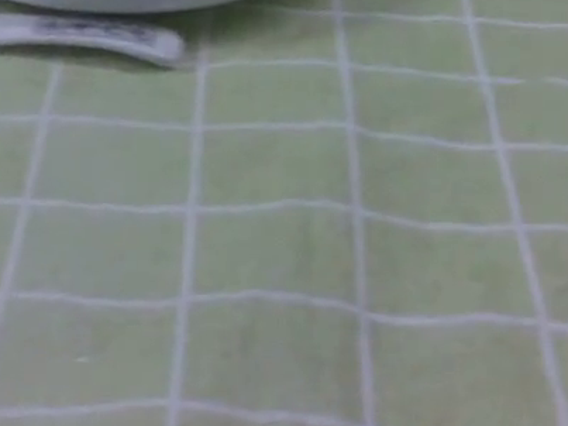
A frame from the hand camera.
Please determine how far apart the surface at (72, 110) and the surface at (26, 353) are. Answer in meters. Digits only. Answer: 0.113
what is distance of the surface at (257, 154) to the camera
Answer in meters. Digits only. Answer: 0.395
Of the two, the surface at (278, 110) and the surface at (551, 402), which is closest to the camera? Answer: surface at (551, 402)
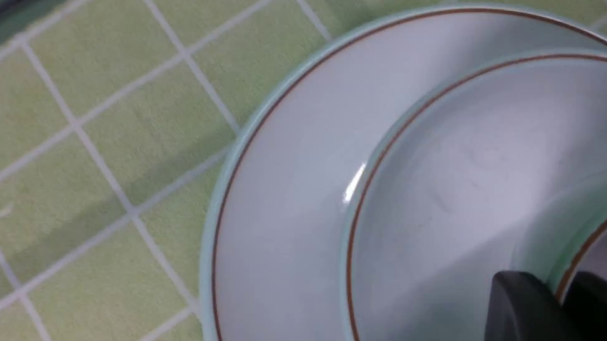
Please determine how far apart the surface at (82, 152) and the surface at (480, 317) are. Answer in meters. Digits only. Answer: 0.136
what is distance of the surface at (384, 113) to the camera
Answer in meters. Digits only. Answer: 0.171
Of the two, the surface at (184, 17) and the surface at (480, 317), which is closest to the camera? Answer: surface at (480, 317)
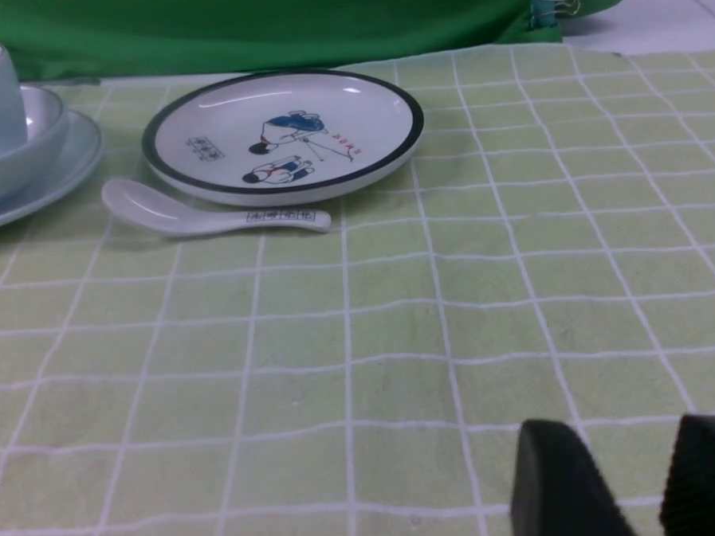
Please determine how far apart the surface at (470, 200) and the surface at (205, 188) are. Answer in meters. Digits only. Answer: 0.165
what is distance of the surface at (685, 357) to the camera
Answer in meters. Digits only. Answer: 0.322
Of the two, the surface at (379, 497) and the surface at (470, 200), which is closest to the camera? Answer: surface at (379, 497)
